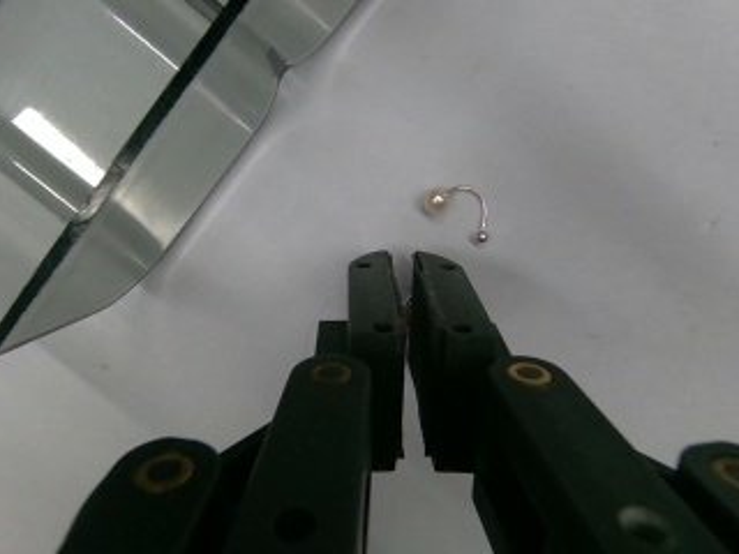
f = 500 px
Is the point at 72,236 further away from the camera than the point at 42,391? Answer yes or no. no
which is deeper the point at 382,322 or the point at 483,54 the point at 483,54
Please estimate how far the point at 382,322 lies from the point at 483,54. 6.4 centimeters
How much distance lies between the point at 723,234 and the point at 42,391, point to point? 15.8 centimeters
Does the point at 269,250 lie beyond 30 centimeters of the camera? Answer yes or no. no
